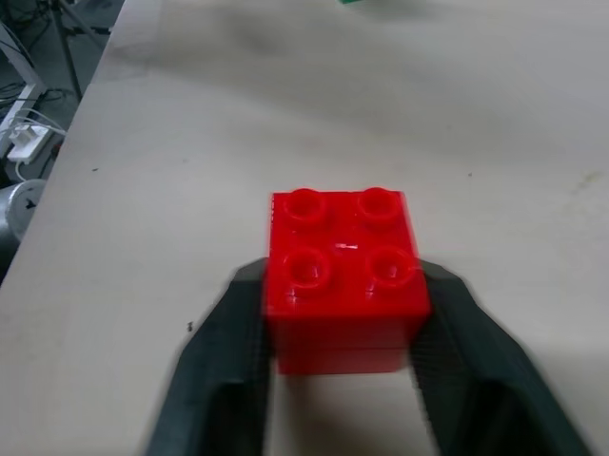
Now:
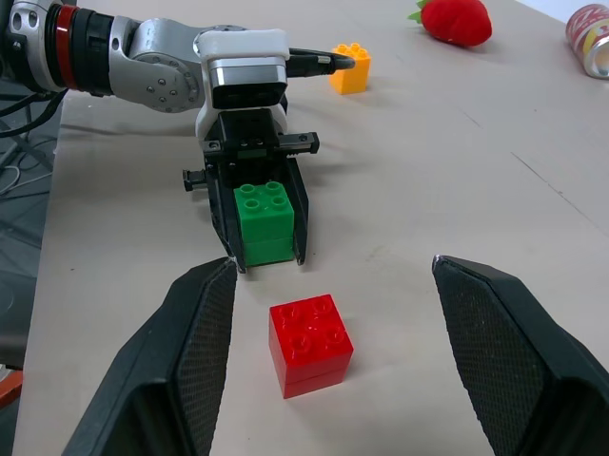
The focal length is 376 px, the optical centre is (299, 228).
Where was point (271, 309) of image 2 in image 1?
moved
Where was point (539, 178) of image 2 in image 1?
out of view
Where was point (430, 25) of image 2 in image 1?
out of view
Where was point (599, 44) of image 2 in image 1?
out of view
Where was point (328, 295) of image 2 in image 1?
moved
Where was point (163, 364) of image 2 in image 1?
on the gripper
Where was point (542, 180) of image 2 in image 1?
out of view
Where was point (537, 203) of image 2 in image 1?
out of view
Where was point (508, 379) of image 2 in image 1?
on the gripper
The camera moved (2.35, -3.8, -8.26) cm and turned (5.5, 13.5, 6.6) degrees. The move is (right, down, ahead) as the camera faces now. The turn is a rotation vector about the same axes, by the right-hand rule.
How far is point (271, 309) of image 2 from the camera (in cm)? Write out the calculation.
Match in image 1: it moved, so can't triangulate
Depth ≈ 18.2 cm
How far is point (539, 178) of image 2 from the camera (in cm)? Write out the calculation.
Match in image 1: out of view, so can't triangulate
Depth ≈ 32.7 cm
